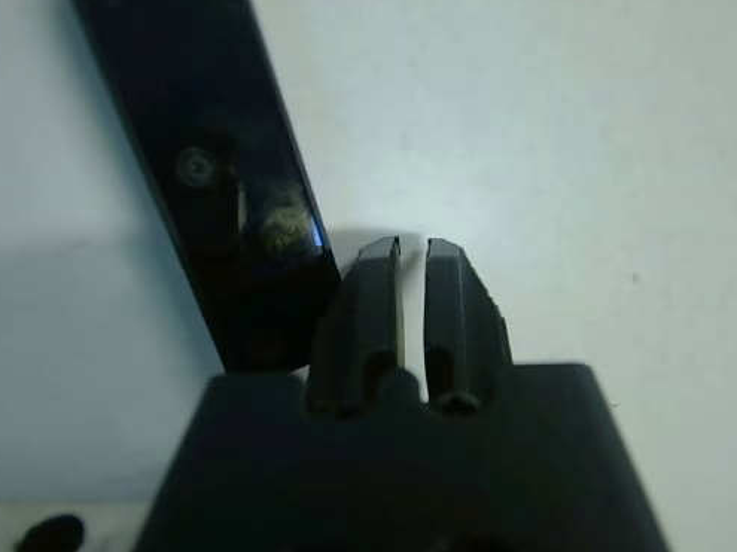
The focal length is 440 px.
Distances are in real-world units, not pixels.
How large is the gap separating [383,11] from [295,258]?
6.4 cm

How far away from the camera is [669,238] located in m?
0.16

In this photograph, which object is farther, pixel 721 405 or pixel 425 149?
pixel 721 405

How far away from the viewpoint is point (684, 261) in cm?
16.1

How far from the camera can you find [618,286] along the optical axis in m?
0.15

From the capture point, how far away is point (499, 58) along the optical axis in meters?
0.12

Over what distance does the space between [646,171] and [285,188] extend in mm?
125

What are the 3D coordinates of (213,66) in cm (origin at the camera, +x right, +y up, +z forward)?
(-3.1, 4.2, 9.0)

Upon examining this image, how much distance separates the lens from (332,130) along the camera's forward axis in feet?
0.36

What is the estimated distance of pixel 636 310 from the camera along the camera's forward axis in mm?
157

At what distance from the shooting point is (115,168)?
9.7 centimetres

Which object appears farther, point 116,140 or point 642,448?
point 642,448

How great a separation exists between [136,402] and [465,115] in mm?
109

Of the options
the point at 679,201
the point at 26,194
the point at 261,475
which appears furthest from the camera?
the point at 679,201

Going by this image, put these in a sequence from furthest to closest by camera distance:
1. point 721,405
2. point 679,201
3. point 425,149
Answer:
point 721,405
point 679,201
point 425,149

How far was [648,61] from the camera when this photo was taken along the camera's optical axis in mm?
136

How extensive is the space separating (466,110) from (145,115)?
0.254 feet

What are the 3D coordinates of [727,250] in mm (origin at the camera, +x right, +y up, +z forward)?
(147, 10, 168)

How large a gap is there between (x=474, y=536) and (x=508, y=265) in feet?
0.33

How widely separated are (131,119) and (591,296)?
142 millimetres

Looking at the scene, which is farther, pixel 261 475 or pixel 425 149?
pixel 425 149

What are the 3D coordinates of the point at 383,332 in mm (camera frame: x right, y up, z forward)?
(3, -10, 80)

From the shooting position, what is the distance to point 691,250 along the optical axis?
161mm
